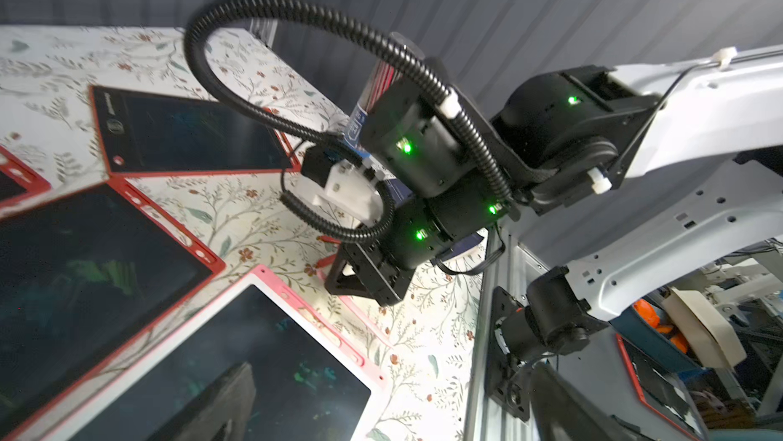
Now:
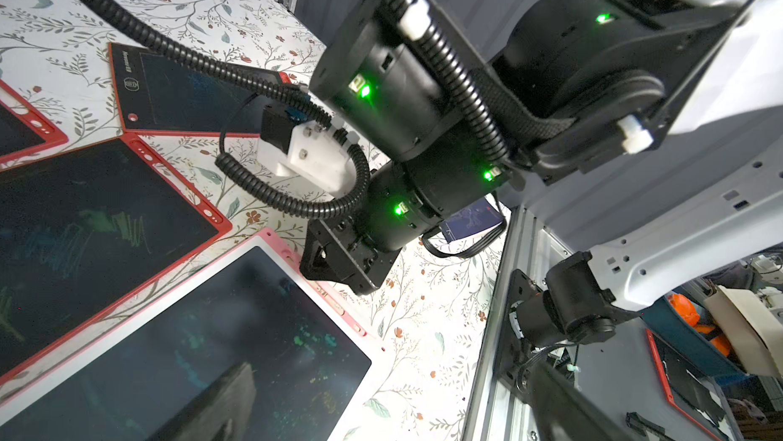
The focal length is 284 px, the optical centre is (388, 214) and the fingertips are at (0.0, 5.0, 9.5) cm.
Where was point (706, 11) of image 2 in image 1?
[639, 99]
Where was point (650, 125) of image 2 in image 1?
[609, 175]
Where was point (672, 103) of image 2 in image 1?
[623, 159]
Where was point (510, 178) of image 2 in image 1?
[509, 211]
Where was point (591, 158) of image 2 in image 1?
[570, 196]
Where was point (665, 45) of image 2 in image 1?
[615, 122]
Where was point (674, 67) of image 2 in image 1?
[622, 135]
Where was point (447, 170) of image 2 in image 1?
[460, 204]
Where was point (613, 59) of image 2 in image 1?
[581, 129]
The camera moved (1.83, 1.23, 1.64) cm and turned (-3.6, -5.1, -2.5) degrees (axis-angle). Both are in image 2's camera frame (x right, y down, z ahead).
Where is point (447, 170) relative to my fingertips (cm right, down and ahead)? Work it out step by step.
Match in image 1: (460, 204)
Lens distortion: small, but non-square pixels can throw off triangulation
Estimated depth ≈ 16.4 cm
Right of the camera = (x - centre x) · depth / focal length = (447 - 388) · 16.4 / 284 = 3.4 cm
Down from the camera = (y - centre y) · depth / focal length = (170 - 214) · 16.4 / 284 = -2.5 cm
From the fingertips = (right, down, depth) - fingertips = (3.4, -2.5, 16.4) - (0.0, 5.0, 9.5) = (3.4, -7.5, 6.9) cm
Between the fingers? no
